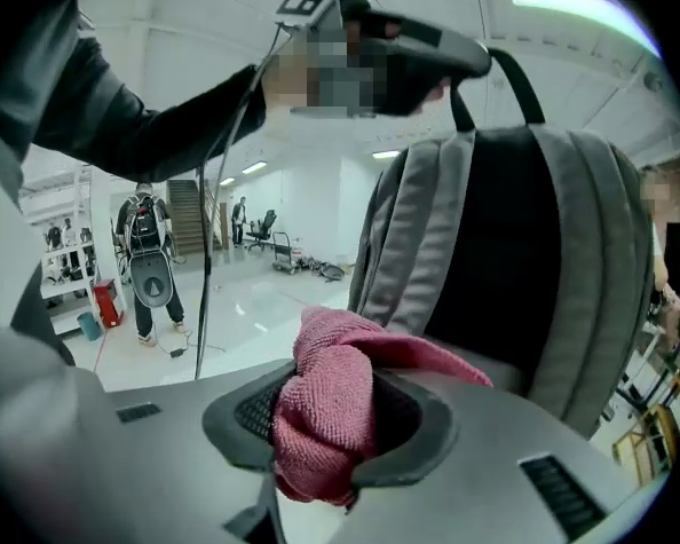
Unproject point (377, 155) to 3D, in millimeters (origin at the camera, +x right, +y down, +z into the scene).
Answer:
(760, -2324, 3050)

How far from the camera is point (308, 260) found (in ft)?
12.06

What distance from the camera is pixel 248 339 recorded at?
4.774 feet

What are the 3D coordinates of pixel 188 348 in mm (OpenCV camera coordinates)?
(-1367, 701, 1171)

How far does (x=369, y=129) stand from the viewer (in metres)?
2.78

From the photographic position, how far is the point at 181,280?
2573mm

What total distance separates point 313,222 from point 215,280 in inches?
90.84

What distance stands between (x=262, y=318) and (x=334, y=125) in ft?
11.38

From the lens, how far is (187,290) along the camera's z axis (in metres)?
2.23

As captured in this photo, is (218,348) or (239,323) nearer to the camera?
(218,348)

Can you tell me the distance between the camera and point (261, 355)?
1285 mm

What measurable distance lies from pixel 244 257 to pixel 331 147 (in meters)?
3.26

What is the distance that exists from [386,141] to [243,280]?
4.01 m

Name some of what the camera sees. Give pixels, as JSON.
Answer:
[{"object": "backpack", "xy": [506, 236]}, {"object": "bunched pink cloth", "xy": [324, 412]}]

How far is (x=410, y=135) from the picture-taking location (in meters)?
2.80

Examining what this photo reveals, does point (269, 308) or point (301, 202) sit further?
point (301, 202)

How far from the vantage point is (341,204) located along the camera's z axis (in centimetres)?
334.3

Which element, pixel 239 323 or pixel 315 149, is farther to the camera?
pixel 315 149
